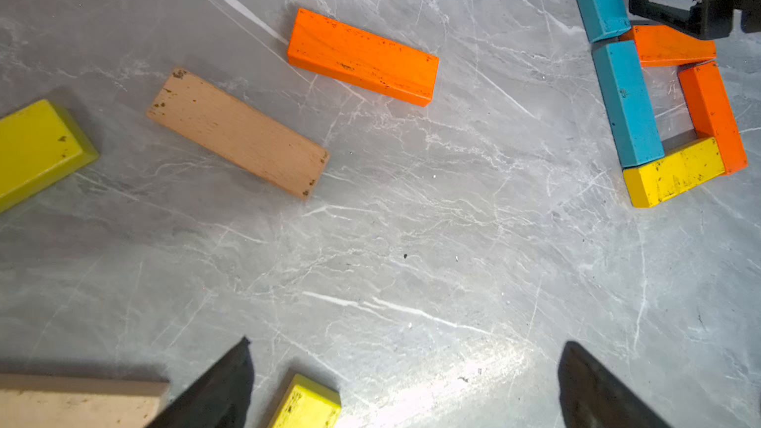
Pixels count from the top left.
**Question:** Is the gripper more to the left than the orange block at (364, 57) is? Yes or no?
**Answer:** No

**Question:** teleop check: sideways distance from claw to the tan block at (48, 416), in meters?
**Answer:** Approximately 0.160 meters to the left.

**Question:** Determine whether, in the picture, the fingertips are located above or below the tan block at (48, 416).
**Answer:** The fingertips appear above the tan block at (48, 416) in the picture.

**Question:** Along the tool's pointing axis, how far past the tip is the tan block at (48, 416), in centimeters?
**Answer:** Approx. 2.3 centimeters.

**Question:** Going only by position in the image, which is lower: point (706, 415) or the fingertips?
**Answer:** Point (706, 415) is lower in the image.

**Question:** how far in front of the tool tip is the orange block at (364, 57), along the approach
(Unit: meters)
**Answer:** Looks like 0.143 meters.

